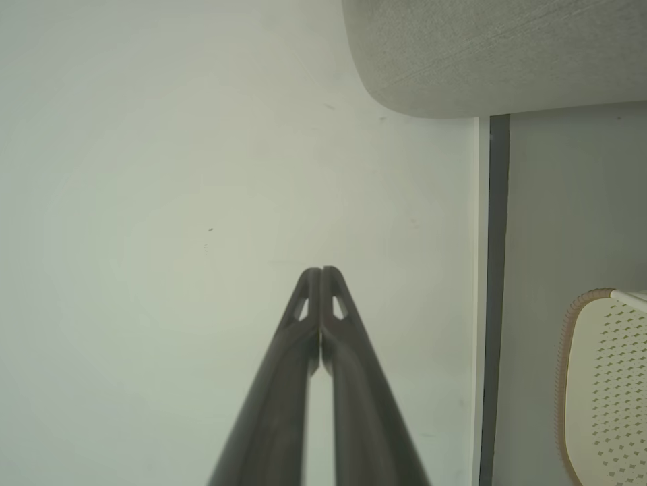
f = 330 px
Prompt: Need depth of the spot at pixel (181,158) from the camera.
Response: Approx. 23.7 inches.

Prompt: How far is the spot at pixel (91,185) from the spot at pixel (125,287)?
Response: Approx. 7.7 inches.

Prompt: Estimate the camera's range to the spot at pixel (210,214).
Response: Approx. 24.9 inches.

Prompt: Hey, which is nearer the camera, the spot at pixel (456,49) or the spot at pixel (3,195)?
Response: The spot at pixel (456,49).

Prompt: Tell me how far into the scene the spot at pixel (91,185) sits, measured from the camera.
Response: Approx. 23.4 inches.

